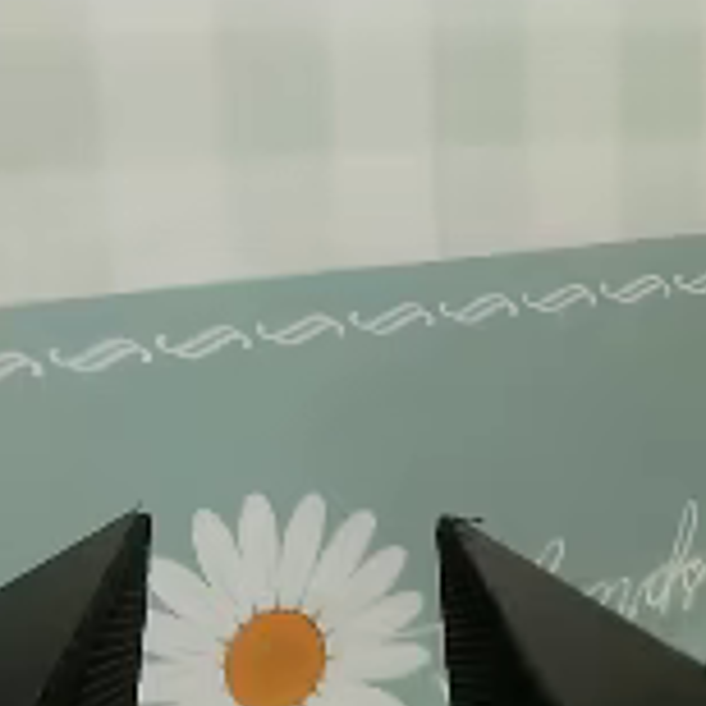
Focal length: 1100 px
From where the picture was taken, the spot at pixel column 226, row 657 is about 36.8 cm away.
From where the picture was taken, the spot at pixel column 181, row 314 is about 35.1 cm away.
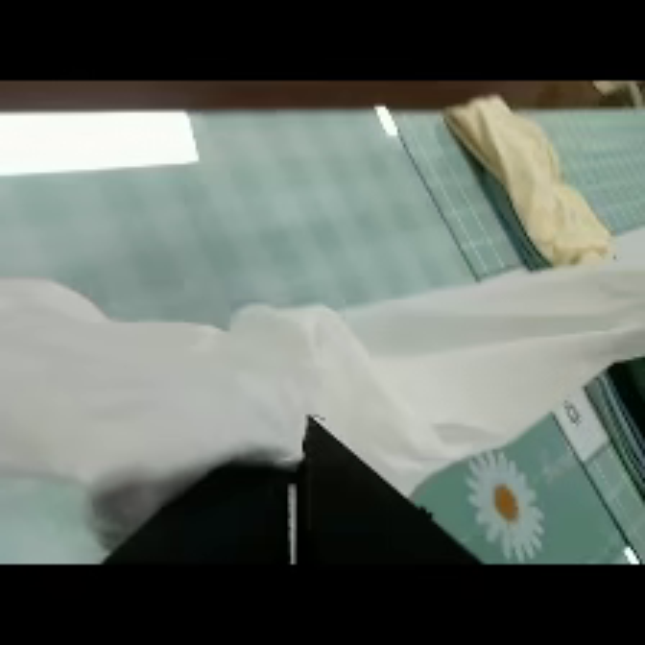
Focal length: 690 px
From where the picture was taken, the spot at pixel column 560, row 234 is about 107.0 cm away.
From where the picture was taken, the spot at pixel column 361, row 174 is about 84.8 cm away.
